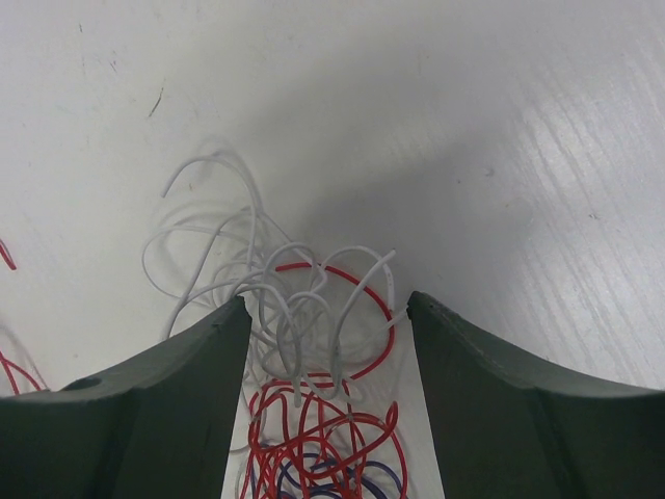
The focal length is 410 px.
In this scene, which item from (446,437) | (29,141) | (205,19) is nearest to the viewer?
(446,437)

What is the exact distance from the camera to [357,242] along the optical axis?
0.494 ft

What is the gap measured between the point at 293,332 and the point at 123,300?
91mm

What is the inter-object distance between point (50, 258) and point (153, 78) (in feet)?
0.36

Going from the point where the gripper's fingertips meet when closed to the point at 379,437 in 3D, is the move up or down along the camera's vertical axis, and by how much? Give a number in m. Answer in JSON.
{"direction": "down", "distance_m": 0.058}

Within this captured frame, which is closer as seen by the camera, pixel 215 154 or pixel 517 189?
pixel 517 189

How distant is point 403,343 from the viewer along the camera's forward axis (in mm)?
154

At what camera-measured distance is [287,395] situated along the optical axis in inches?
6.89

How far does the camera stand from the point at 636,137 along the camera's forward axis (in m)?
0.12

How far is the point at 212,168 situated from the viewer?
6.40 inches

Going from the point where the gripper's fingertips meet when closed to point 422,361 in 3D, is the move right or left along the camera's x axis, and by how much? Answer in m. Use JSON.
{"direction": "right", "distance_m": 0.031}

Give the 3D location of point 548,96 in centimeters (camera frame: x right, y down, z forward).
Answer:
(6.4, -4.8, 12.1)

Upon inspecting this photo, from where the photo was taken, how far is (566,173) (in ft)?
0.41

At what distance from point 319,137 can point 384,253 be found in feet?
0.16

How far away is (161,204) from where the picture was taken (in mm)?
174

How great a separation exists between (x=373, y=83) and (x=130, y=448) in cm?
12.2

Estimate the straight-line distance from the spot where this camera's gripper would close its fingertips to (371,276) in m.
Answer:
0.02

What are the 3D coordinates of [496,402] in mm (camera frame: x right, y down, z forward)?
(30, 27, 74)

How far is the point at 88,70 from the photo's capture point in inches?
6.68

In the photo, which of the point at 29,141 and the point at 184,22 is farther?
the point at 29,141

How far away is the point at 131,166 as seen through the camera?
175 millimetres

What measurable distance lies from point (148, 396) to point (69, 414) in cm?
2.1

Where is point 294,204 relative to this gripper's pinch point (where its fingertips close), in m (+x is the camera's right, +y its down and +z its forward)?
(-0.014, -0.037, 0.005)

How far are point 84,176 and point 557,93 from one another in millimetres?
192

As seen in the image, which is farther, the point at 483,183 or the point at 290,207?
the point at 290,207

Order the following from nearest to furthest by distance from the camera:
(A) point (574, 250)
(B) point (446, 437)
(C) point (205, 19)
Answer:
(B) point (446, 437) < (A) point (574, 250) < (C) point (205, 19)

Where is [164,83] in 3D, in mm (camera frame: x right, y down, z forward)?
(-67, -68, 160)
